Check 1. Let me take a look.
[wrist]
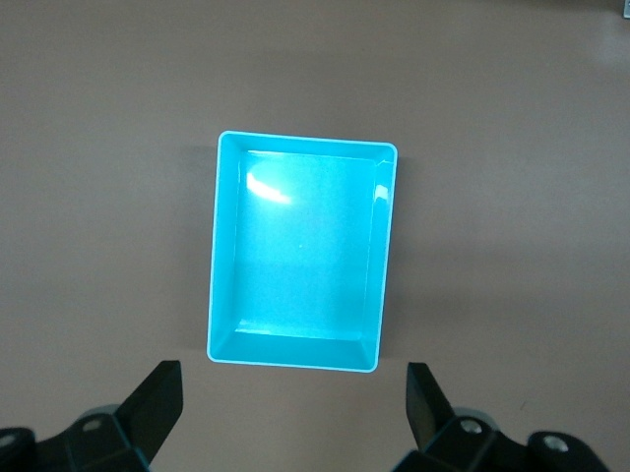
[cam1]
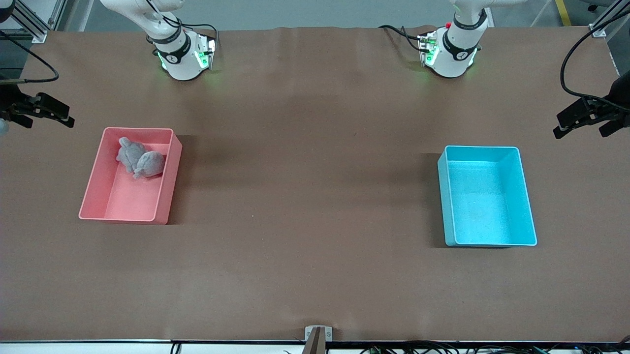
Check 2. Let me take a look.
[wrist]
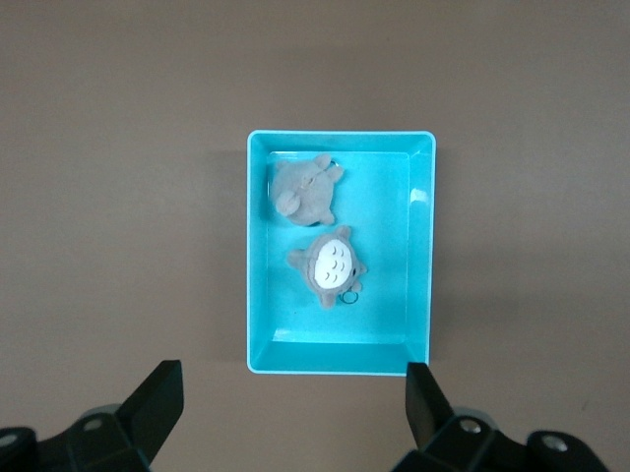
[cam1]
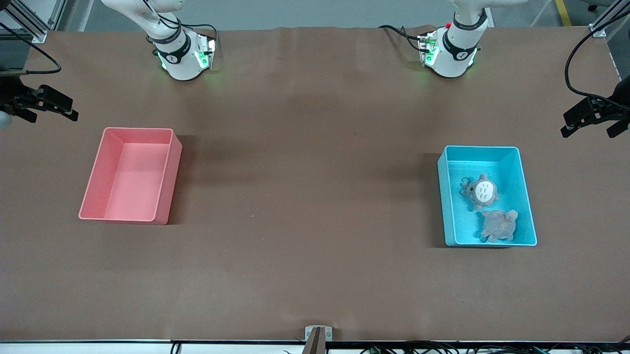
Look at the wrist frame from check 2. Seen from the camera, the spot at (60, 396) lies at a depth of 24.2 in.
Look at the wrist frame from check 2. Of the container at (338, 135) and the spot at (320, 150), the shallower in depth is the container at (338, 135).
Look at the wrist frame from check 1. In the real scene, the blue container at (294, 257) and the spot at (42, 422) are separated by 20.0 in, point to point.
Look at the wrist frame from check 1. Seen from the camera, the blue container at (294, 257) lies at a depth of 24.6 in.
